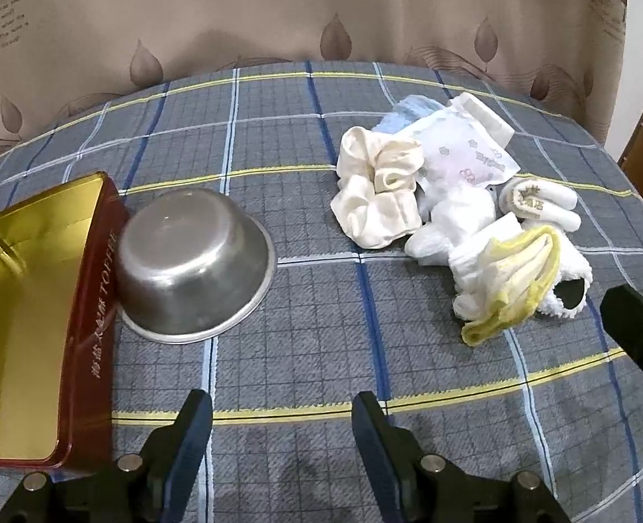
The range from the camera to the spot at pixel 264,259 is 23.3 centimeters.
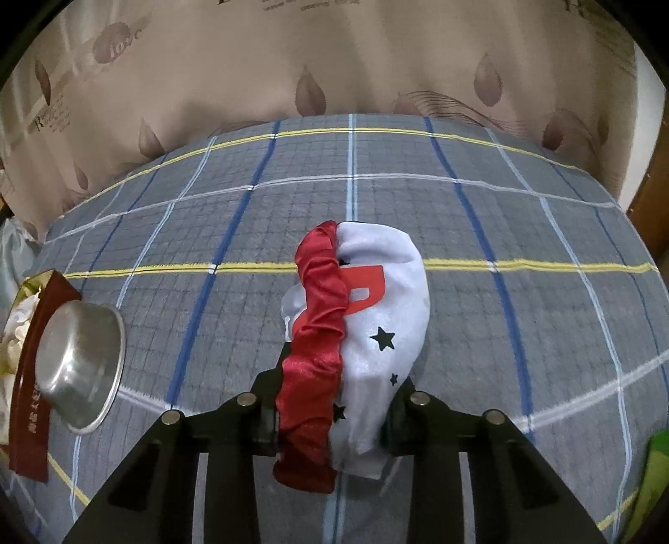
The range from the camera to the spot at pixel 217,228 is 21.0 centimeters.
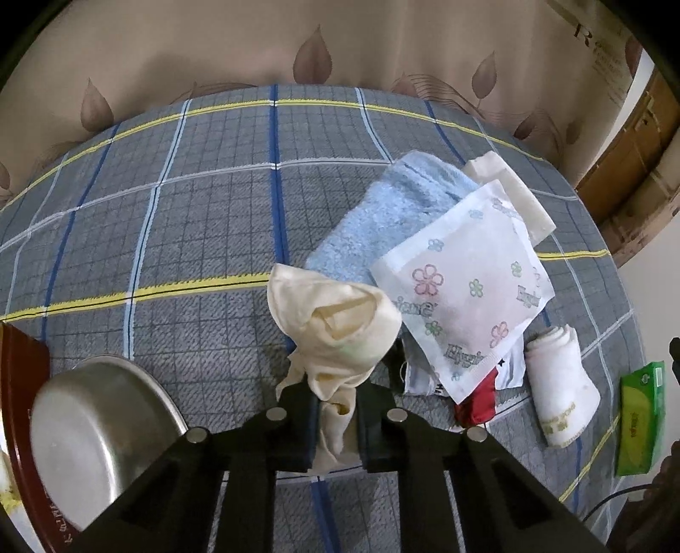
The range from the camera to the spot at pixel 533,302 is 11.5 centimeters.
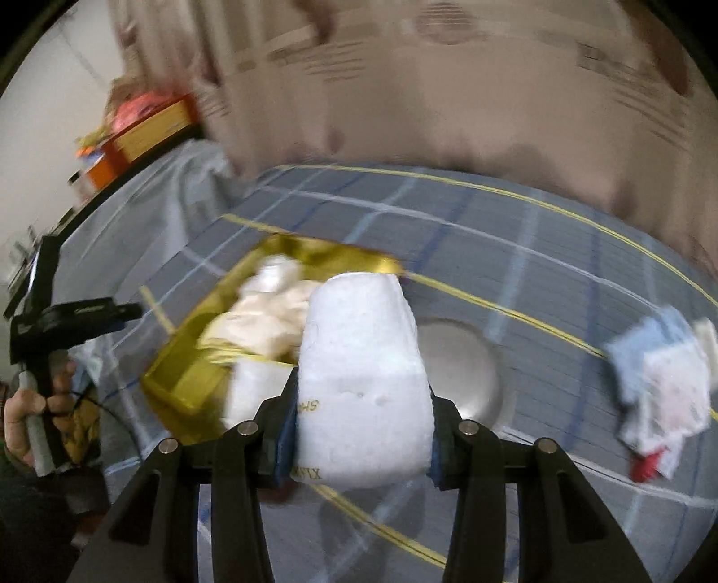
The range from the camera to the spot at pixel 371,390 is 9.1 centimeters.
